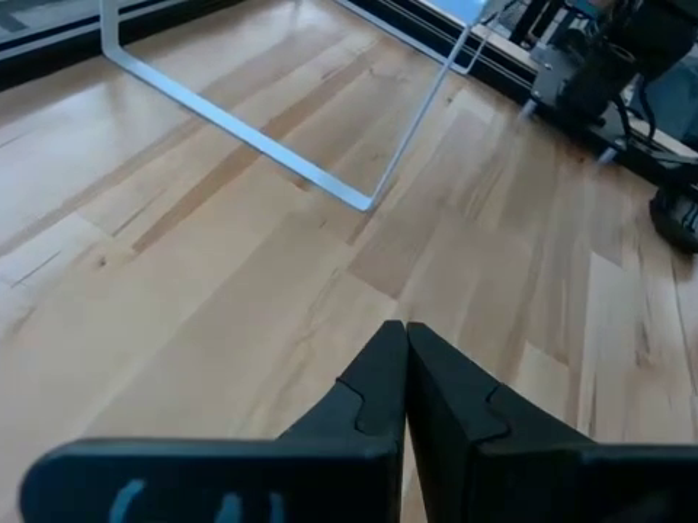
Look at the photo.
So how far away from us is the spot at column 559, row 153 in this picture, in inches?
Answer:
19.9 in
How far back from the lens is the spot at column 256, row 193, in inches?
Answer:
12.3 in
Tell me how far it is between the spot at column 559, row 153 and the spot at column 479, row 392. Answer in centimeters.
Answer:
50.2 cm
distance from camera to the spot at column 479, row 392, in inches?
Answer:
2.8 in
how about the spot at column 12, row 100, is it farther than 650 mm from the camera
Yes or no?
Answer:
no
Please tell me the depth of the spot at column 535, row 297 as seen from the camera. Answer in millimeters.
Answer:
342 mm
